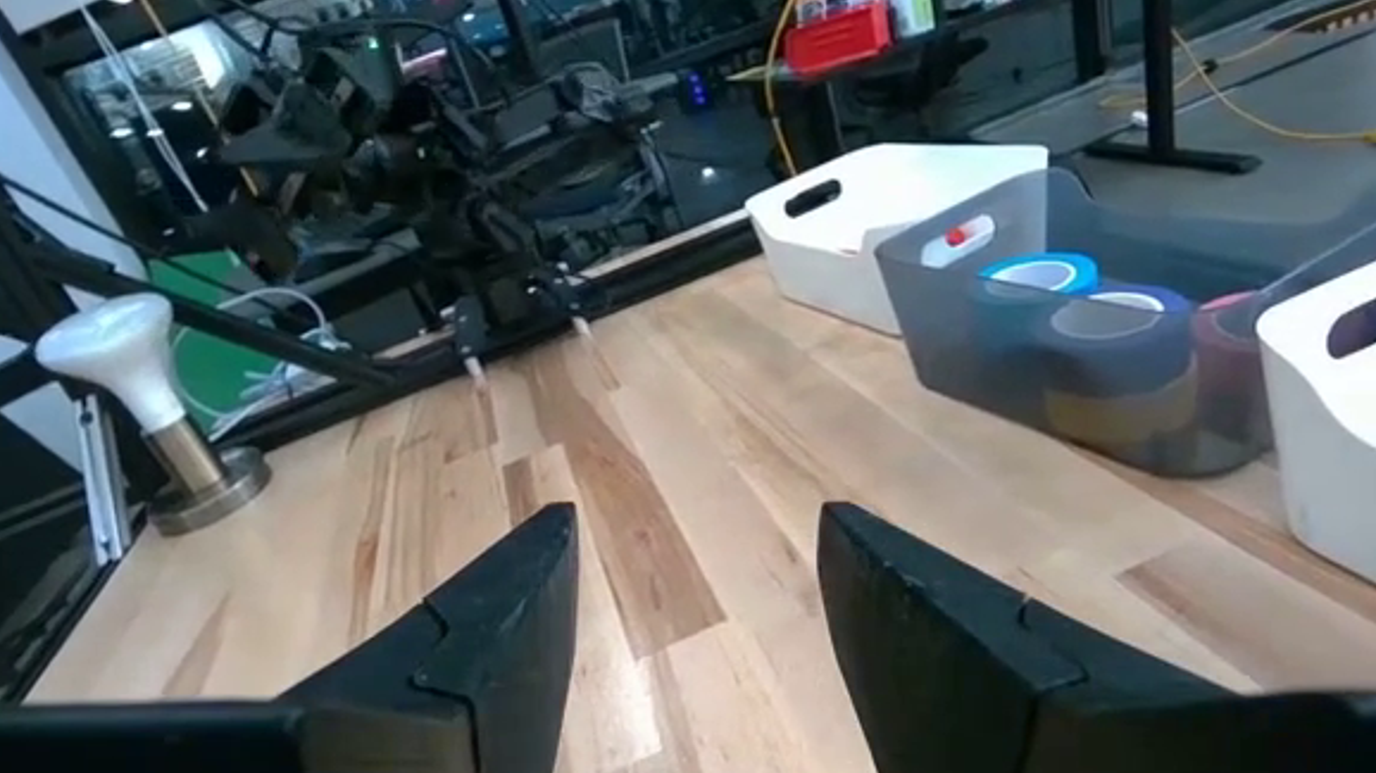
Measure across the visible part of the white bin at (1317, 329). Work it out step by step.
Actual size ≈ 9.2 cm
Edge pixels: (1320, 286), (1320, 552)
Apparent size = 552 - 286 = 266 px
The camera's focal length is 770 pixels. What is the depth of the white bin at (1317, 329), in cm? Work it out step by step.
Distance = focal length * actual size / apparent size = 770 * 9.2 / 266 = 26.6 cm
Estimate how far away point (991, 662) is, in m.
0.064
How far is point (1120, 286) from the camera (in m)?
0.371
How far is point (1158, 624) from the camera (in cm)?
26.4
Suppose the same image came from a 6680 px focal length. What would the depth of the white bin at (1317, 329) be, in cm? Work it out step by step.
Distance = focal length * actual size / apparent size = 6680 * 9.2 / 266 = 231.0 cm
